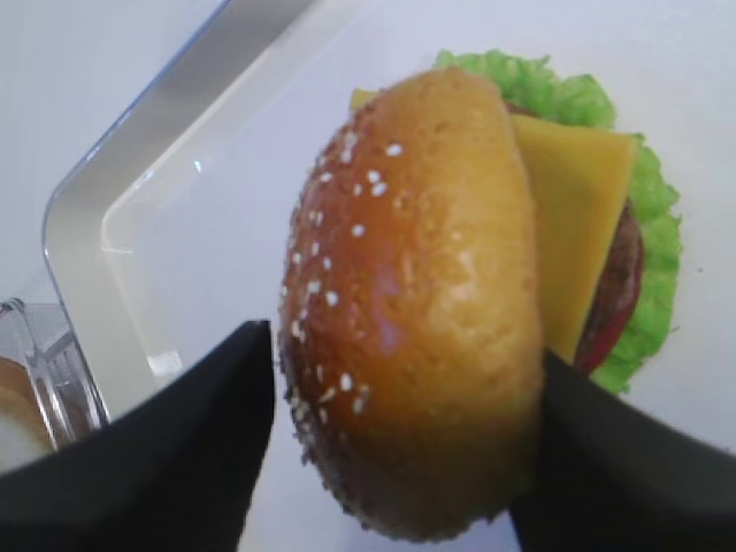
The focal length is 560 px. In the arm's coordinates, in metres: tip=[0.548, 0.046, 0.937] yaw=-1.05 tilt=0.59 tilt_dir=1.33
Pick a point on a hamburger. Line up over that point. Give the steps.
Hamburger: at (445, 206)
Spot straight below the gripper: (374, 379)
Error right in the image ≈ 0.025 m
Error up in the image ≈ 0.034 m
Image right, in the arm's axes = (cos(yaw), sin(yaw)) = (cos(-1.05), sin(-1.05)) = (0.498, -0.867)
Image up, in the arm's axes = (-sin(yaw), cos(yaw)) = (0.867, 0.498)
Move = error right × image right + error up × image up = 0.025 × (0.498, -0.867) + 0.034 × (0.867, 0.498) = (0.042, -0.005) m
Goal = tip + move = (0.548, 0.046) + (0.042, -0.005) = (0.590, 0.041) m
Length of the move = √(0.042² + (-0.005)²) = 0.042 m
Lined up already (within 0.02 m)? 0.042 ≥ 0.02, so no
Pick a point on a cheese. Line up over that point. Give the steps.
Cheese: at (579, 166)
Spot straight below the gripper: (374, 379)
Error right in the image ≈ 0.039 m
Error up in the image ≈ 0.048 m
Image right, in the arm's axes = (cos(yaw), sin(yaw)) = (cos(-1.05), sin(-1.05)) = (0.498, -0.867)
Image up, in the arm's axes = (-sin(yaw), cos(yaw)) = (0.867, 0.498)
Move = error right × image right + error up × image up = 0.039 × (0.498, -0.867) + 0.048 × (0.867, 0.498) = (0.061, -0.010) m
Goal = tip + move = (0.548, 0.046) + (0.061, -0.010) = (0.609, 0.036) m
Length of the move = √(0.061² + (-0.010)²) = 0.062 m
Lined up already (within 0.02 m)? 0.062 ≥ 0.02, so no
